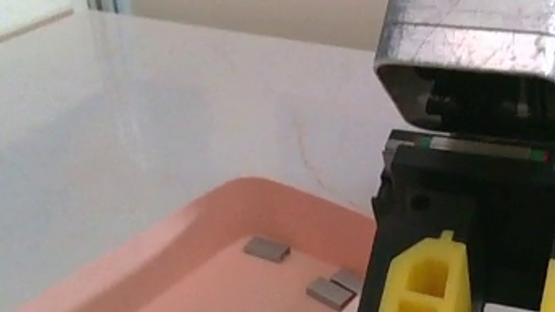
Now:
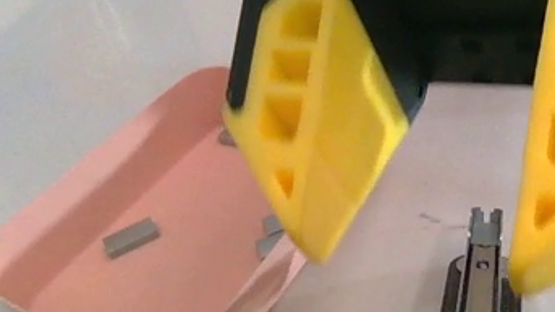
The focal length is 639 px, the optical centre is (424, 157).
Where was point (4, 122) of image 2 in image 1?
[31, 208]
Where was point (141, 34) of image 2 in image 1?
[177, 144]
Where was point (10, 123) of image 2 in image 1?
[37, 211]
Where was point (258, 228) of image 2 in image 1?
out of view
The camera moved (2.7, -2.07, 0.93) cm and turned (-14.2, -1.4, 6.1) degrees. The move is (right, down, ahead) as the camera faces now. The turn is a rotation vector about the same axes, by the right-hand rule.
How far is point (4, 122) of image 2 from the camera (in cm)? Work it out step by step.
Same point in image 1: (31, 208)
Lens distortion: too large to triangulate
Depth ≈ 43.3 cm
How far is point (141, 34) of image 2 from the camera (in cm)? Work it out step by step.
Same point in image 1: (177, 144)
Lens distortion: small
Without the rotation = (177, 144) rotated by (14.2, 1.4, -6.1) degrees = (179, 9)
Parallax in x = 179 - 141 = 38 px
Pixels from centre = 179 - 424 = -245 px
Depth = (focal length * move right - pixels from centre * move ahead) / parallax = (639 * 2.7 - (-245) * 0.93) / 38 = (1725.3 - (-227.85)) / 38 = 1953.15 / 38 = 51.4 cm
